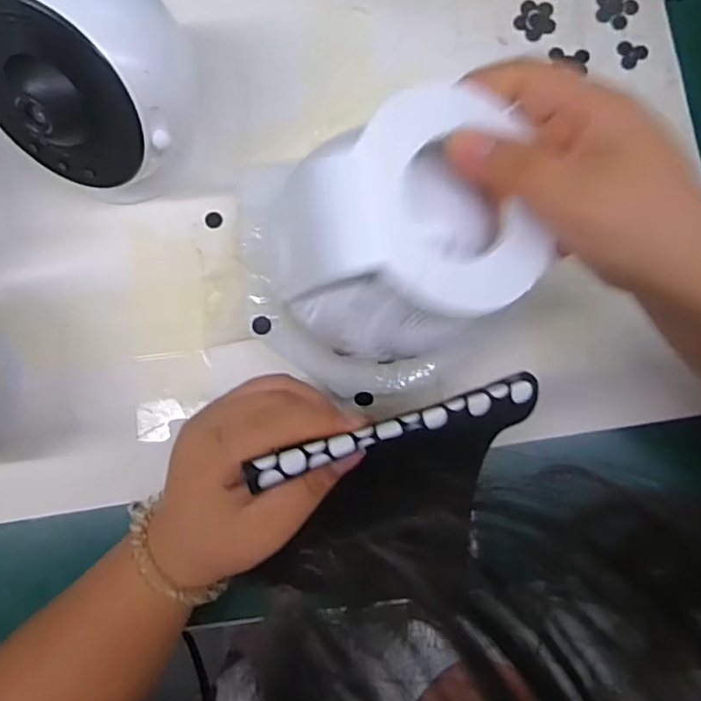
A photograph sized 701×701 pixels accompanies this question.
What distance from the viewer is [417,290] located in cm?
20.9

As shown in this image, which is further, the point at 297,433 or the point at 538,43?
the point at 538,43

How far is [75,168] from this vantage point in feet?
1.026

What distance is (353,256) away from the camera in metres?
0.212

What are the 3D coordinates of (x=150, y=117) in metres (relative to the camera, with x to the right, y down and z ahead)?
(-0.095, -0.111, 0.276)

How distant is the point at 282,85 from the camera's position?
37.7cm

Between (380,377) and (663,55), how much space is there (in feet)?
0.918

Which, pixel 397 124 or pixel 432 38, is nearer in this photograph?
pixel 397 124

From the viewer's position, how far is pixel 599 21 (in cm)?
37.8

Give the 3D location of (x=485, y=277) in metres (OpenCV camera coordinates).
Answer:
(0.050, -0.027, 0.217)

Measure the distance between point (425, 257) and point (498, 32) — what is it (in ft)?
0.820

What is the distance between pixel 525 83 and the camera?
22.0cm

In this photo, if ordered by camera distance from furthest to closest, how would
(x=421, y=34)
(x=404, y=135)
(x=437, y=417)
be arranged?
(x=421, y=34) → (x=437, y=417) → (x=404, y=135)

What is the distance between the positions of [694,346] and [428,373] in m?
0.124

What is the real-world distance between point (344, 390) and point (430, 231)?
128 millimetres

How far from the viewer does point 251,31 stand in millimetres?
375

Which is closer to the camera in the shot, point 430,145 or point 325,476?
point 430,145

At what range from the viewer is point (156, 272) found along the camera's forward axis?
1.156ft

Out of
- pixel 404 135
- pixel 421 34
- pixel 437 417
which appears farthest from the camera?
pixel 421 34

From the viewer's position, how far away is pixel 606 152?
0.694 feet

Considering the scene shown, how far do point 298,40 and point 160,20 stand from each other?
0.108m

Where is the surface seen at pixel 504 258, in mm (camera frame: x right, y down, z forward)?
(58, -35, 221)

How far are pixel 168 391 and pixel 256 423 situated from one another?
0.443 ft
